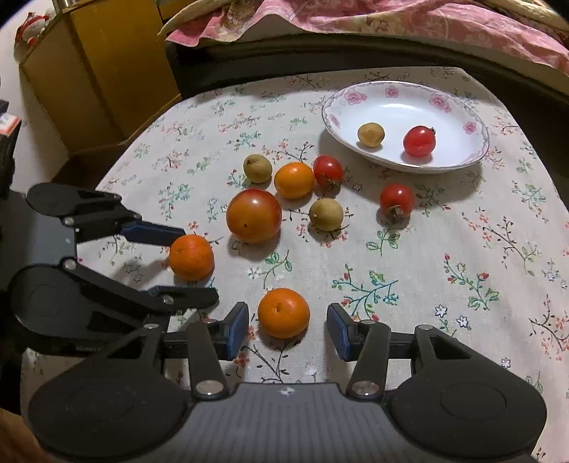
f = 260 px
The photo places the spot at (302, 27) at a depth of 29 centimetres.
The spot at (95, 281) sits 11 centimetres from the camera.
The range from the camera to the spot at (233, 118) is 34 centimetres.
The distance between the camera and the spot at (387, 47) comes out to 30 centimetres.
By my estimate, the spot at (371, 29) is 27 centimetres from the camera.
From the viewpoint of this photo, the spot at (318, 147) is 27 centimetres away.
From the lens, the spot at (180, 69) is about 39 centimetres away.
